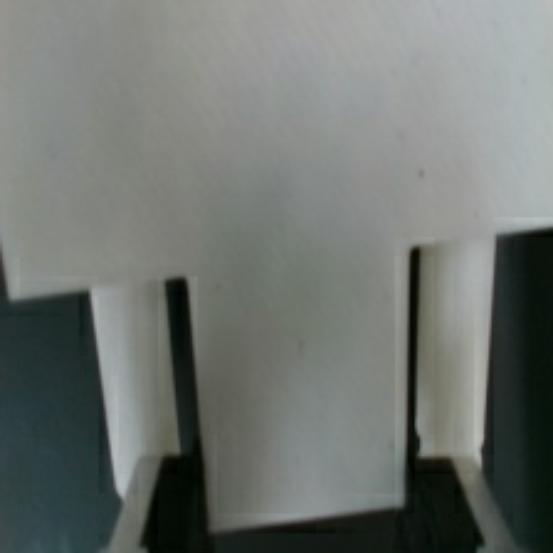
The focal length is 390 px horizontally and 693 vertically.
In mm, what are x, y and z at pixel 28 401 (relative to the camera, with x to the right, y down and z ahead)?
(-72, 21, 112)

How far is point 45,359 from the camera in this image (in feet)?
0.361

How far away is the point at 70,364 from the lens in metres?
0.110

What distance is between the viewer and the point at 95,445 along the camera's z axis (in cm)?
11.3

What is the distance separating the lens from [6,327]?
108 mm

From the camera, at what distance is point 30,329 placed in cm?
10.9

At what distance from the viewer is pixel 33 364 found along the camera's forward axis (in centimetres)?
11.0

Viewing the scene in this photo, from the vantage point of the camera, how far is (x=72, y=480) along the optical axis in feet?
0.379

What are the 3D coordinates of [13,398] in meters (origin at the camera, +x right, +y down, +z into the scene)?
(-0.076, 0.020, 0.112)

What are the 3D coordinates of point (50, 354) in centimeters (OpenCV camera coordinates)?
(-6.4, 1.3, 11.0)

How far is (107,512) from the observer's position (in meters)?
0.117

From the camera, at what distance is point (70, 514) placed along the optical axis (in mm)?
117
